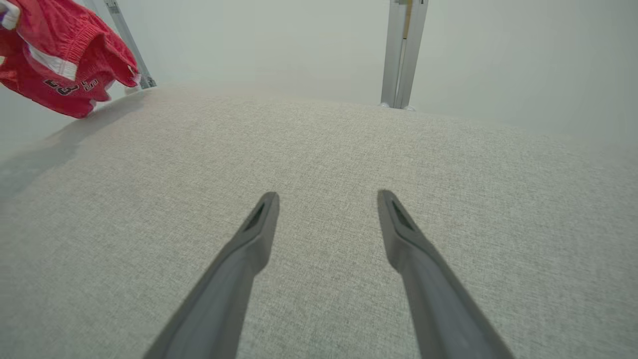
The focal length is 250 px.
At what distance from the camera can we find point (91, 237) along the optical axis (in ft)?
0.712

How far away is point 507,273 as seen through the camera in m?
0.165

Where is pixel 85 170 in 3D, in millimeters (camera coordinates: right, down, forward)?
(-285, -11, 292)

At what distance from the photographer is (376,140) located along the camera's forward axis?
0.958 ft

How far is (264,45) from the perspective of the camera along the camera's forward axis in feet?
2.321

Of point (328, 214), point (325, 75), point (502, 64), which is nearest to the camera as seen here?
point (328, 214)

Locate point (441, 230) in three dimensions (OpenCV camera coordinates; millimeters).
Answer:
(95, 40, 192)

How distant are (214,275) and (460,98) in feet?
2.179

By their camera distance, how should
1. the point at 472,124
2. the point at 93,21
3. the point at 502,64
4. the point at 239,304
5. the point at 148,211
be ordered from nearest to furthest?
the point at 239,304 → the point at 148,211 → the point at 472,124 → the point at 93,21 → the point at 502,64

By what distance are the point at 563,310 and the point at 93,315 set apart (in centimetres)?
31.6

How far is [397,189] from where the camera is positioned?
0.226 meters

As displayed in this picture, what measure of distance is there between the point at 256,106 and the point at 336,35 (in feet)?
1.174

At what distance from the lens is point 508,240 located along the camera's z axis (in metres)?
0.183

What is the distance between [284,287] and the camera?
6.67 inches

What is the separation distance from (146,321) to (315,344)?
0.382 feet

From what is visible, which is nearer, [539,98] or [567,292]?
[567,292]

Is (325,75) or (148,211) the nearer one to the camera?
(148,211)

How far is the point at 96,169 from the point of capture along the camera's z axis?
291mm

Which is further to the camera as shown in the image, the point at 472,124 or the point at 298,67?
the point at 298,67

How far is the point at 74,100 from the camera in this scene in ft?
1.248

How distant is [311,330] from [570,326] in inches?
6.13

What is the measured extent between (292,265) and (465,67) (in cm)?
58.2

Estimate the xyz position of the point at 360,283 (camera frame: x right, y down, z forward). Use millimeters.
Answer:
(28, 71, 168)
